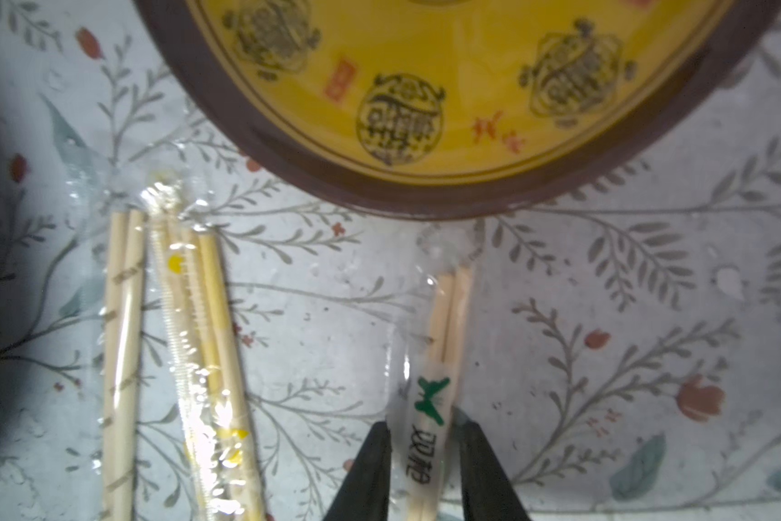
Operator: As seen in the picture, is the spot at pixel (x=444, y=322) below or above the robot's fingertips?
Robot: Above
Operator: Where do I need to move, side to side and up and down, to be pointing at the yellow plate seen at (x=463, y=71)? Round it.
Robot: Right: 1 centimeter, up: 9 centimeters
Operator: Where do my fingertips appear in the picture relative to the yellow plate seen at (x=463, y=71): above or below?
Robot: Below
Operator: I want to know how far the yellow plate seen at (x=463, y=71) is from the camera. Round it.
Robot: 8 centimeters
